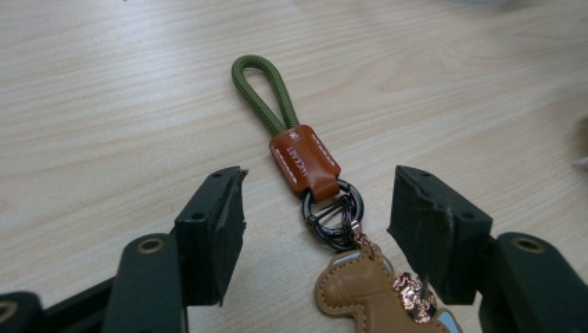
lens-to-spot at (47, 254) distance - 11.7 centimeters.
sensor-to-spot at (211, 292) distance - 7.2 centimeters.
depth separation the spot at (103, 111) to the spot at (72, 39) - 3.0 centimeters.
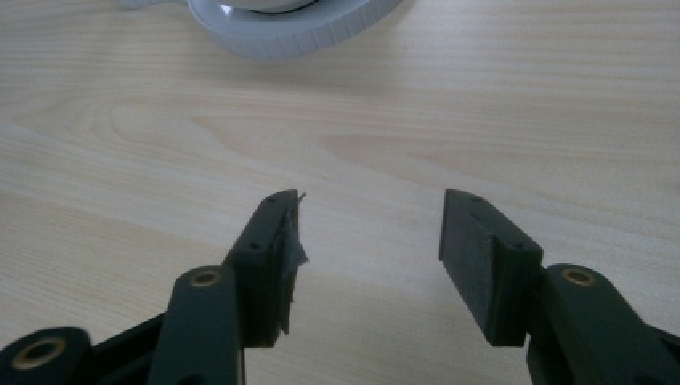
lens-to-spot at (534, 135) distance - 15.0 centimeters.
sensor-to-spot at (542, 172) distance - 14.2 centimeters.
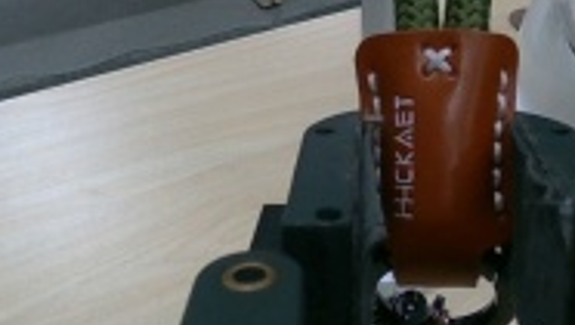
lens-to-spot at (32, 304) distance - 30.4 centimeters.
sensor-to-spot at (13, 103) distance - 41.7 centimeters.
